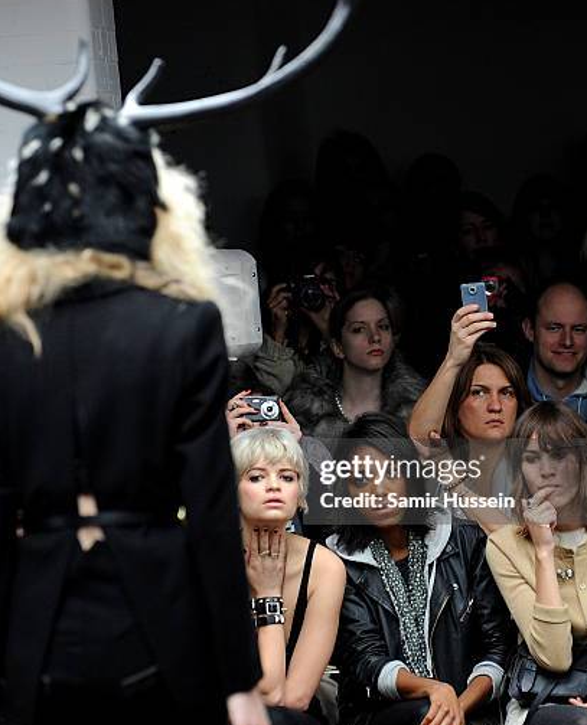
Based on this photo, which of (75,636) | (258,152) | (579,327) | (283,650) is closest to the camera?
(75,636)

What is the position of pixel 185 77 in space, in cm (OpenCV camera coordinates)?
(-43, -113, 1264)

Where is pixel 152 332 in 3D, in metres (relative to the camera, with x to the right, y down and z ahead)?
(-0.22, -0.05, 4.95)

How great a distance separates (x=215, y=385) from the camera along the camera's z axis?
497cm

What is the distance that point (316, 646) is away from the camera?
289 inches

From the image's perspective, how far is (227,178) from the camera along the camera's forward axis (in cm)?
1246

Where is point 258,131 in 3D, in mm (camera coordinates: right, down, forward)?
(-140, -931, 12858)

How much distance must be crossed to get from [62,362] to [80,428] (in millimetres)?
111

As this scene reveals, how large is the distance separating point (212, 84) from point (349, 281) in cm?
282

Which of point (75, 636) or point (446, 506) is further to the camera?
point (446, 506)

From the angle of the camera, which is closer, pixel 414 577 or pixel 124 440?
pixel 124 440

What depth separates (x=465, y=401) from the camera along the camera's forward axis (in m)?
8.29

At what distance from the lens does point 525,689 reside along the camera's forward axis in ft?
24.3

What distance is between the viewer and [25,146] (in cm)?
510

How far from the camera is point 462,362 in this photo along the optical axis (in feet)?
27.0

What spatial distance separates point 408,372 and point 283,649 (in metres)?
1.69

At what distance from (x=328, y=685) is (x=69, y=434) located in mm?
2829

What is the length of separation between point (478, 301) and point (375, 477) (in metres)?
0.55

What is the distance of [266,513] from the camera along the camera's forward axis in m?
7.31

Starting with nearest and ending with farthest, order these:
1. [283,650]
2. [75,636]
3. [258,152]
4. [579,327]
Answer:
[75,636] → [283,650] → [579,327] → [258,152]

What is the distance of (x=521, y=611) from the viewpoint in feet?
24.6

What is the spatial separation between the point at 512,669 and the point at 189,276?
2663mm

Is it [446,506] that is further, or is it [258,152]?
[258,152]
